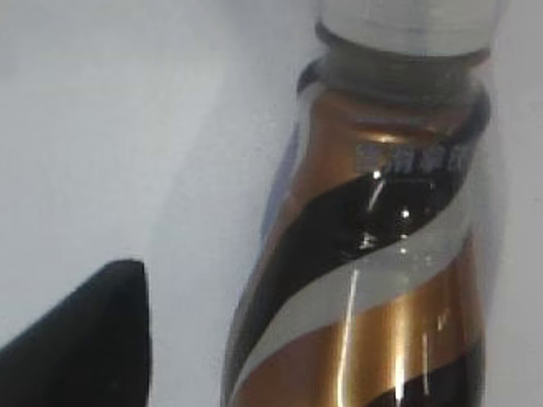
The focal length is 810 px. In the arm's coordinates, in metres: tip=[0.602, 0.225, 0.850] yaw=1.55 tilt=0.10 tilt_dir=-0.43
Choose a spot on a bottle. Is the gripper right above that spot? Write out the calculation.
Bottle: at (353, 363)
Going straight down, the gripper lands at: (377, 213)
Gap right in the image: about -0.004 m
Gap up in the image: about -0.027 m
Image right, in the arm's axes = (cos(yaw), sin(yaw)) = (cos(1.55), sin(1.55)) = (0.021, 1.000)
Image up, in the arm's axes = (-sin(yaw), cos(yaw)) = (-1.000, 0.021)
Move = gap right * image right + gap up * image up = -0.004 * (0.021, 1.000) + (-0.027) * (-1.000, 0.021) = (0.027, -0.005) m
Goal = tip + move = (0.602, 0.225) + (0.027, -0.005) = (0.629, 0.220) m
Length of the move = sqrt(0.027^2 + (-0.005)^2) = 0.027 m
Lined up (within 0.02 m)? 0.027 >= 0.02, so no
